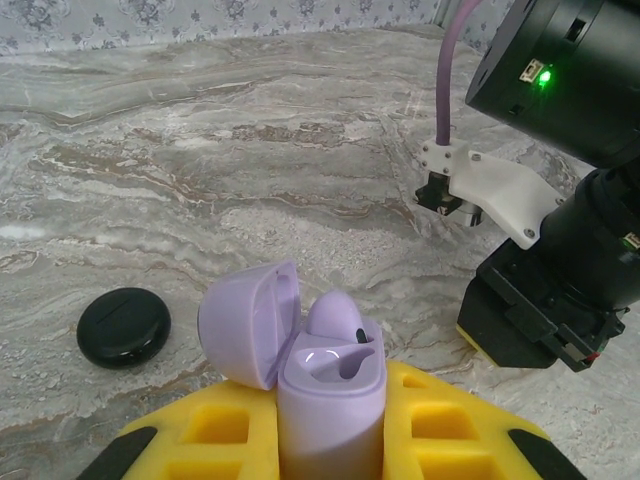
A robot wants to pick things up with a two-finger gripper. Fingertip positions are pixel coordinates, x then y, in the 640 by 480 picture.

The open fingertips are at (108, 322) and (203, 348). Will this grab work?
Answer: No

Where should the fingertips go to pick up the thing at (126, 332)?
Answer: [[60, 361], [186, 309]]

